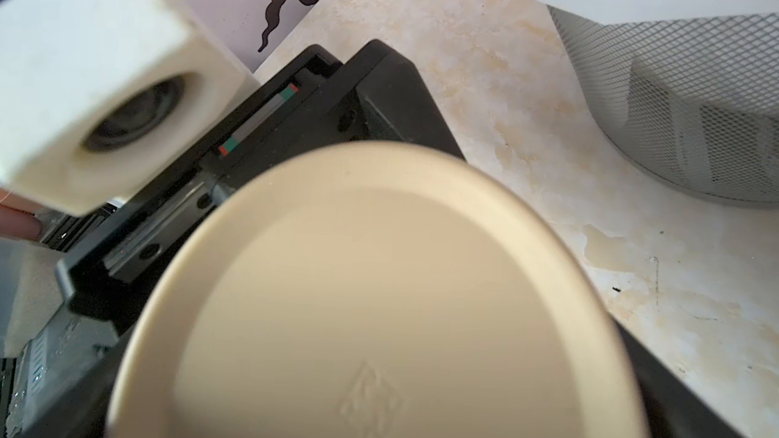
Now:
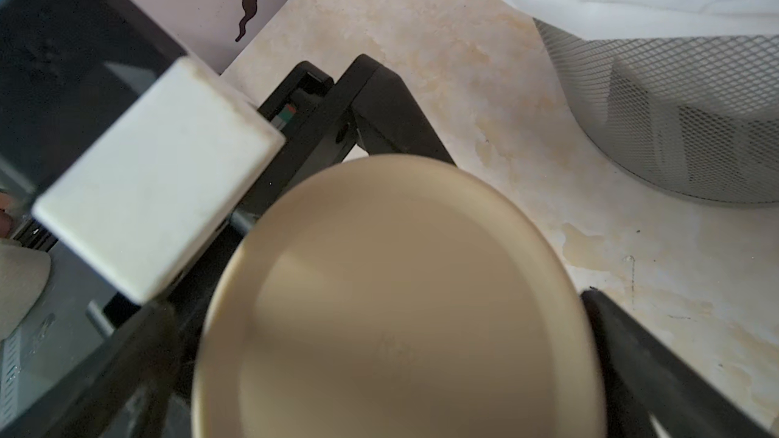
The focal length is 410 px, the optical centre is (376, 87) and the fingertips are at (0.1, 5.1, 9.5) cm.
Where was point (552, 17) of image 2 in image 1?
[570, 4]
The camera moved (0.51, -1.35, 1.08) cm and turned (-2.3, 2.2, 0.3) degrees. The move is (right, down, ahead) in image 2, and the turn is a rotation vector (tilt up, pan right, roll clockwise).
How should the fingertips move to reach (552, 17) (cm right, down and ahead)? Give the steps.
Match in image 1: (570, 4)
Lens distortion: small
With the camera's turn undone = (570, 4) rotated by (2.3, -2.2, -0.3) degrees = (552, -13)
Disparity in y = -13 - 17 = -30 px
Pixels from centre = -13 - 87 = -100 px
Depth = (focal length × move down - pixels from centre × move ahead) / disparity = (410 × (-1.35) - (-100) × 1.08) / (-30) = (-553.5 - (-108)) / (-30) = -445.5 / (-30) = 14.8 cm
Right of the camera = (x - centre x) × depth / focal length = (552 - 376) × 14.8 / 410 = 6.4 cm
Down from the camera = (y - centre y) × depth / focal length = (17 - 87) × 14.8 / 410 = -2.5 cm
From the fingertips = (right, down, depth) - fingertips = (6.4, -2.5, 14.8) - (0.1, 5.1, 9.5) = (6.3, -7.6, 5.3) cm
Between the fingers? no
